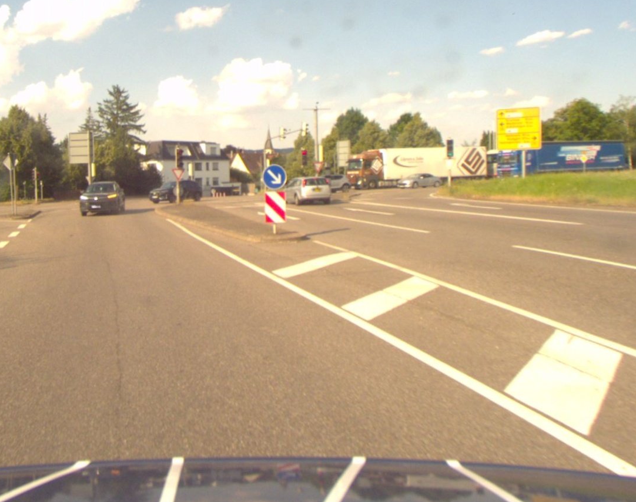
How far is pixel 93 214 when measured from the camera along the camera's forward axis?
25.5 m

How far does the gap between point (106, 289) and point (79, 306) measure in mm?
1124

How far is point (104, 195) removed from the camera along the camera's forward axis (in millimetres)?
23367

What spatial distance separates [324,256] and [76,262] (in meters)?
5.15

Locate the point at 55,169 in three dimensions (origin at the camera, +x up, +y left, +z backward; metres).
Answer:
(8.44, 28.26, -52.12)

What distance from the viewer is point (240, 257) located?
1109cm

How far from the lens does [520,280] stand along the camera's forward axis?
8.82 metres

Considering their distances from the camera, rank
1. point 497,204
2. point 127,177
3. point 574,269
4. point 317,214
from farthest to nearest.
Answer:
point 127,177 → point 497,204 → point 317,214 → point 574,269

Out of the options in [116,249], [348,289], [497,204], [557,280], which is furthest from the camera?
[497,204]

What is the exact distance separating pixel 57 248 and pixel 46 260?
215 cm

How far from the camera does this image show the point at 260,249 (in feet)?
40.2

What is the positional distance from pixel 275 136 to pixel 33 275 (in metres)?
43.3

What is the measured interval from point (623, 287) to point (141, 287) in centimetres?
659

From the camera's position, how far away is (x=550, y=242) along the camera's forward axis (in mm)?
13132

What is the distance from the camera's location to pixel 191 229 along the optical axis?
17.0 meters

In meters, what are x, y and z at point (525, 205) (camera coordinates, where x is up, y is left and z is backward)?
(1.93, -7.73, -24.20)

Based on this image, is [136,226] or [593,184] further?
[593,184]

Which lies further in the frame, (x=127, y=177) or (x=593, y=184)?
(x=127, y=177)

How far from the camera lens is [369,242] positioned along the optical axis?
521 inches

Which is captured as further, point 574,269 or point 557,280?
point 574,269

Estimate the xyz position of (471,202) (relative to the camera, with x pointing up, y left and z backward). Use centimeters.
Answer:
(243, -669, -2801)

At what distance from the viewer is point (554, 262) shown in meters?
10.3

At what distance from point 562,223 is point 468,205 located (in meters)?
8.19
